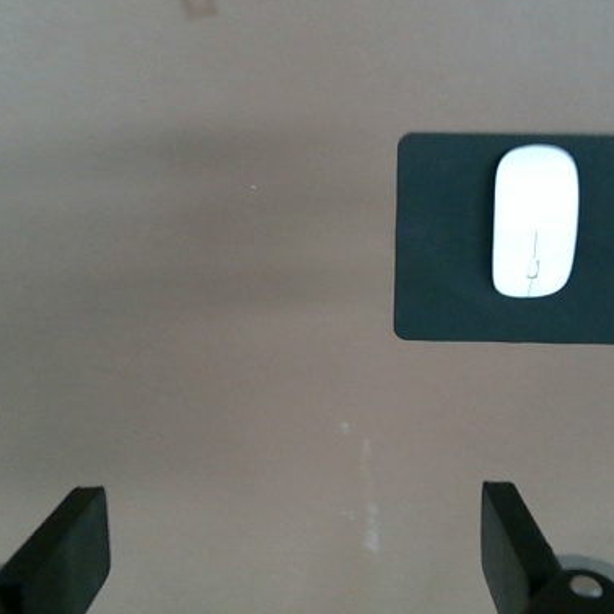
Please tell me the depth of the mouse as seen from the camera.
Options: 75.8 centimeters | 25.3 centimeters | 43.8 centimeters
43.8 centimeters
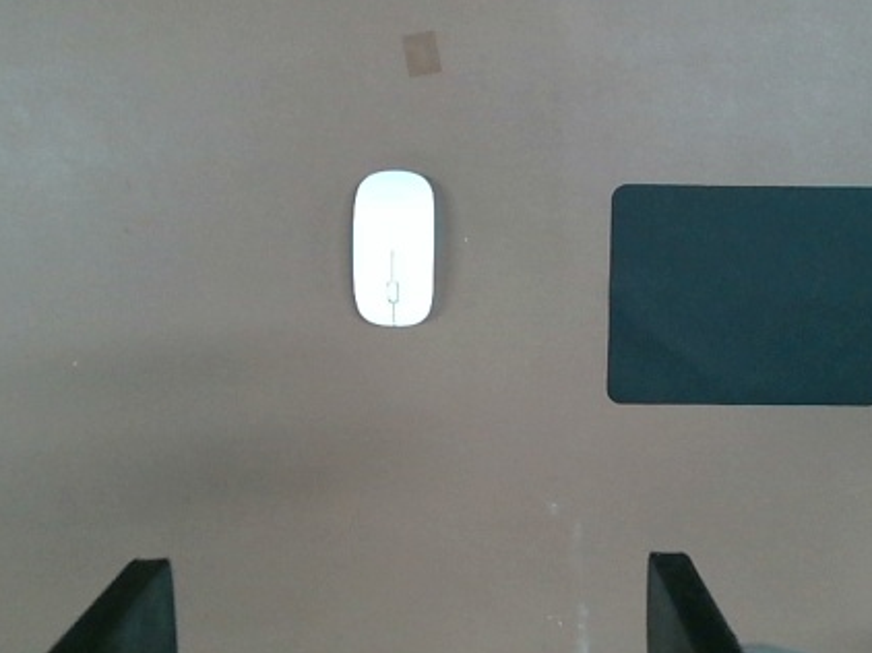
Please tell me the depth of the mouse near (391, 201) as seen from the camera.
Options: 95.6 centimeters | 57.9 centimeters
57.9 centimeters
